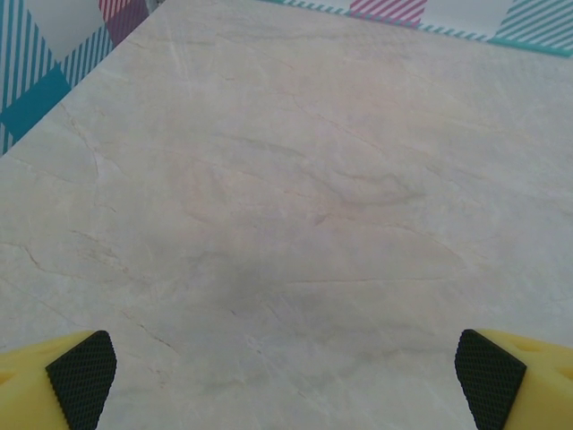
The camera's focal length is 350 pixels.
the spot at pixel x=478, y=262 z distance from camera - 9.3 inches.
the spot at pixel x=98, y=193 depth estimate - 10.3 inches.
the spot at pixel x=195, y=370 distance from the spot at pixel x=147, y=184 - 5.6 inches.
deeper object, the spot at pixel x=110, y=270 vs the spot at pixel x=147, y=184 - The spot at pixel x=147, y=184.
viewer distance to the spot at pixel x=72, y=368 - 3.0 inches.
lens-to-spot at pixel x=88, y=184 distance - 10.4 inches.
the spot at pixel x=195, y=370 camera range - 7.7 inches.
